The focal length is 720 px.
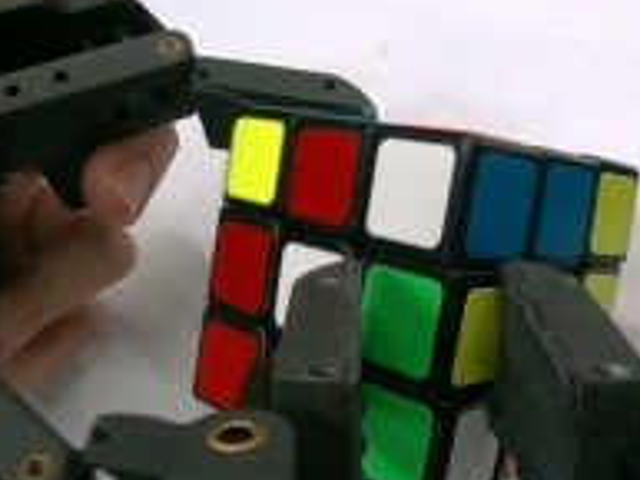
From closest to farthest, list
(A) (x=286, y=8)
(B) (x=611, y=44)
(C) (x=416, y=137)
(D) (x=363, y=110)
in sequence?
1. (C) (x=416, y=137)
2. (D) (x=363, y=110)
3. (B) (x=611, y=44)
4. (A) (x=286, y=8)

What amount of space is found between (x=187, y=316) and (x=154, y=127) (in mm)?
84

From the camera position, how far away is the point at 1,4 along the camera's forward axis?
0.537ft

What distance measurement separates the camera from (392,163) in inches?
3.76

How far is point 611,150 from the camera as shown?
0.189 meters

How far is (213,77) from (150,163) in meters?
0.024

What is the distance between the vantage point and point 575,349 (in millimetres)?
71

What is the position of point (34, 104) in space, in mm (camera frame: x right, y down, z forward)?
(-59, -28, 156)

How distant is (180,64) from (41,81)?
2.9 cm

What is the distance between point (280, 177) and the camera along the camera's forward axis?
4.40 inches

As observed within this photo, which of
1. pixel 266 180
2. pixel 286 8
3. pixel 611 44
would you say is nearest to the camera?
pixel 266 180

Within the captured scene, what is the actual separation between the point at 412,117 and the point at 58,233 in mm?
118

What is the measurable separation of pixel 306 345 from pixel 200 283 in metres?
0.170

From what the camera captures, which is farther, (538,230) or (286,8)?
(286,8)

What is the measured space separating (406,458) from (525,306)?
2.8 cm

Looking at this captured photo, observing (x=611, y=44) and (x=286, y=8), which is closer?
(x=611, y=44)

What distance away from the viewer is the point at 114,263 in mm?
190

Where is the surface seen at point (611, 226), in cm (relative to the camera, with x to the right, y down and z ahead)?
(5.2, -0.2, 12.5)

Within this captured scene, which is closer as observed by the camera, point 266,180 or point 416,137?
point 416,137

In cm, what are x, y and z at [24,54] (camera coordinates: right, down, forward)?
(-6.7, -4.3, 17.3)

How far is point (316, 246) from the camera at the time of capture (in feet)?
0.343

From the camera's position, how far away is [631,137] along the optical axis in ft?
0.617

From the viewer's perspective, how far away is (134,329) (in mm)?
241
